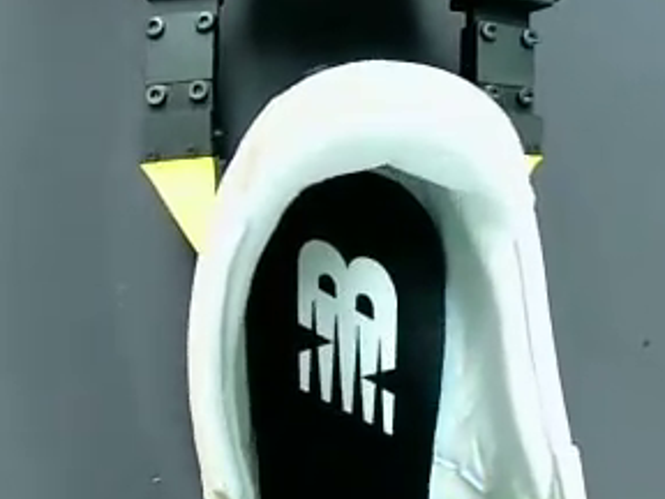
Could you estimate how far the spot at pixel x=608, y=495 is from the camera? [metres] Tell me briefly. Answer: From the lens, the spot at pixel x=608, y=495 is about 0.181 metres away.
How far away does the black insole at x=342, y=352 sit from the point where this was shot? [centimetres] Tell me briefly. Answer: The camera is separated from the black insole at x=342, y=352 by 14.1 centimetres.
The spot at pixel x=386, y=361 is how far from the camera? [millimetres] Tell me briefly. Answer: The range from the camera to the spot at pixel x=386, y=361 is 142 millimetres.
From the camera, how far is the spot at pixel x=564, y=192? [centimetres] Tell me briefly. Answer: From the lens, the spot at pixel x=564, y=192 is about 19.2 centimetres away.
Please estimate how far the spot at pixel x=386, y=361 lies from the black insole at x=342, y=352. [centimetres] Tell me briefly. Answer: Going straight from the spot at pixel x=386, y=361 to the black insole at x=342, y=352 covers 1.4 centimetres.
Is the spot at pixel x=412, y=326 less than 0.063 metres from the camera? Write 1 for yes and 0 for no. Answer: 0
